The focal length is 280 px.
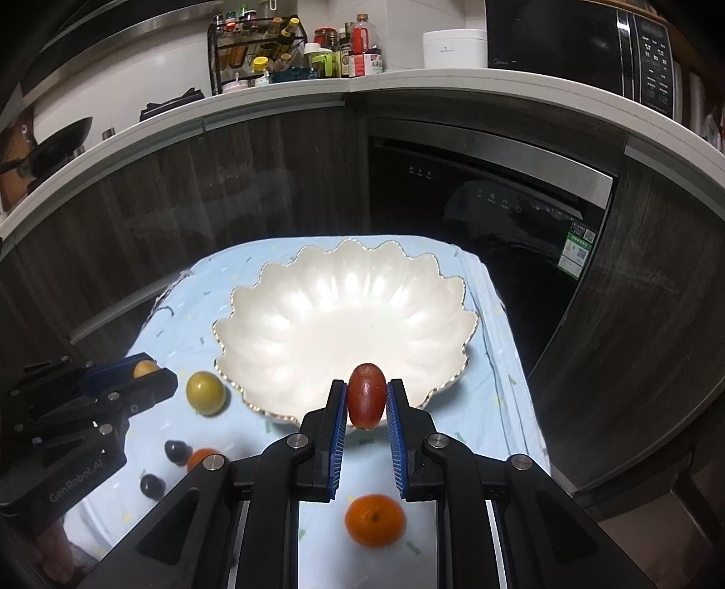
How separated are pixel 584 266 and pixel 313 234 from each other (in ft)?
2.243

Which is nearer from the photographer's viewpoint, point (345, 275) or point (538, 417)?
point (345, 275)

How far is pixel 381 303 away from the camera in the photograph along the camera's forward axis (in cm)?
38.2

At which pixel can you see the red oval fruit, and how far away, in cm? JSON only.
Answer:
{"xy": [366, 401], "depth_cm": 10.6}

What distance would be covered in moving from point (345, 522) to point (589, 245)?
45.8 cm

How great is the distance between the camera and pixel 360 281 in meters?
0.399

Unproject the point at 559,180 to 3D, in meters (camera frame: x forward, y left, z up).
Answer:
(0.305, -0.287, 0.195)

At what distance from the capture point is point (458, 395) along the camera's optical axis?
0.909 feet

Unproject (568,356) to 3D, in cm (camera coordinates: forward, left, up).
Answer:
(41.1, -37.3, -8.2)

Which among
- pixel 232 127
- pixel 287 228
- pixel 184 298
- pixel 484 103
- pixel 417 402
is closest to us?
pixel 417 402

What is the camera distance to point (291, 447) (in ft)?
0.228

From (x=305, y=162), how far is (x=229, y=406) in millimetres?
610

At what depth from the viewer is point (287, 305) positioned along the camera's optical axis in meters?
0.378

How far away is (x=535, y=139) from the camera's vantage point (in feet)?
1.004

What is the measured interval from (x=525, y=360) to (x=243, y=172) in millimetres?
767

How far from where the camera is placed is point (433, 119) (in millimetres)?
449

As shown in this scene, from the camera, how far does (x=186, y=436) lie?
24.5 cm

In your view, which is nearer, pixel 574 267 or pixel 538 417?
pixel 574 267
